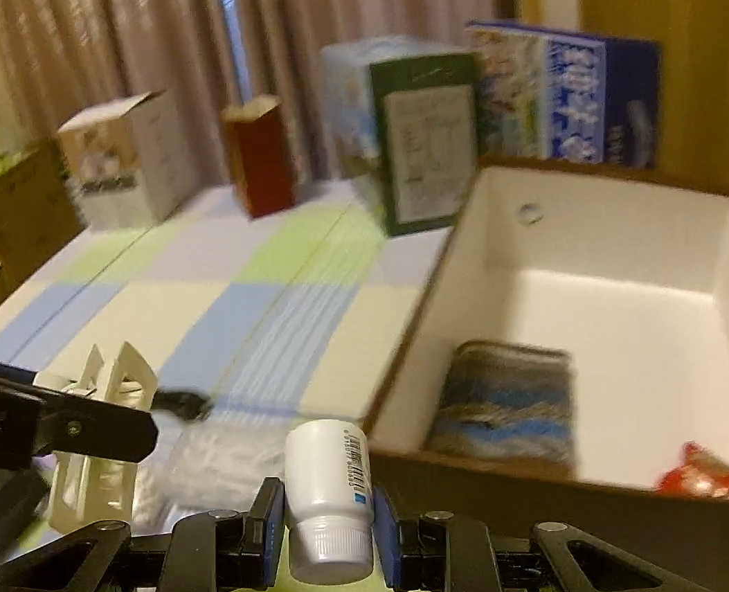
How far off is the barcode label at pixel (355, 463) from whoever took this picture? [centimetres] 13.5 cm.
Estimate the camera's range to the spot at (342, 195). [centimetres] 71.3 cm.
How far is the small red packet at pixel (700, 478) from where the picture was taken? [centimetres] 24.2 cm.
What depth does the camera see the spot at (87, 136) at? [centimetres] 64.1 cm.
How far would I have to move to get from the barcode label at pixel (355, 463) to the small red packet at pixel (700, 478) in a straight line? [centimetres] 23.4 cm.
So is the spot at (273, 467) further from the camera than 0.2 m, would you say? Yes.
